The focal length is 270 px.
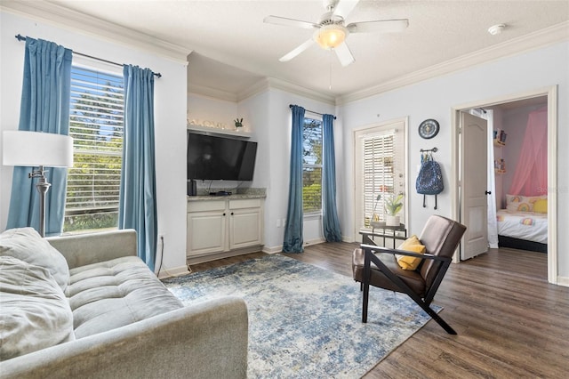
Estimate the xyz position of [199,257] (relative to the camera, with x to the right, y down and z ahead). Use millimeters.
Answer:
(-1178, 944, 3785)

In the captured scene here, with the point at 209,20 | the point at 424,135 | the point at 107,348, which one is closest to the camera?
the point at 107,348

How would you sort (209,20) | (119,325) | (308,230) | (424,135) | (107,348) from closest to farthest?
(107,348), (119,325), (209,20), (424,135), (308,230)

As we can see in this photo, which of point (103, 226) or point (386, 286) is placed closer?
point (386, 286)

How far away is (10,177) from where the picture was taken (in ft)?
7.77

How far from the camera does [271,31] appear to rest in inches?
116

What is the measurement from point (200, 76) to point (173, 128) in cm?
129

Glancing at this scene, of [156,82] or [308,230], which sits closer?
[156,82]

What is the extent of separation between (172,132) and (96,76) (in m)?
0.90

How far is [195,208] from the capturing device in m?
3.67

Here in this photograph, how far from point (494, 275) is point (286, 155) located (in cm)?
319

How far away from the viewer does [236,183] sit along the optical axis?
4.81 metres

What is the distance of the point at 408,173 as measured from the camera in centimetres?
422

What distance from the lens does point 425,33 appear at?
9.77 ft

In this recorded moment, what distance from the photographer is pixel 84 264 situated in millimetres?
2064

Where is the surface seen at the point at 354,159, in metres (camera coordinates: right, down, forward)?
(1.27, -0.54, 4.98)

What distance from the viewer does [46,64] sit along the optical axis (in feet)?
8.05

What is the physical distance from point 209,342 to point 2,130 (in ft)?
9.12

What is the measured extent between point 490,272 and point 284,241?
2730mm

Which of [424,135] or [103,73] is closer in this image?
[103,73]

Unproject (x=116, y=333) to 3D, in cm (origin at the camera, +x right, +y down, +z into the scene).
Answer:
(-49, 41, 79)

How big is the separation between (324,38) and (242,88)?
2.57 metres

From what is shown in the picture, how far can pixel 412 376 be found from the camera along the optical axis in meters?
1.53
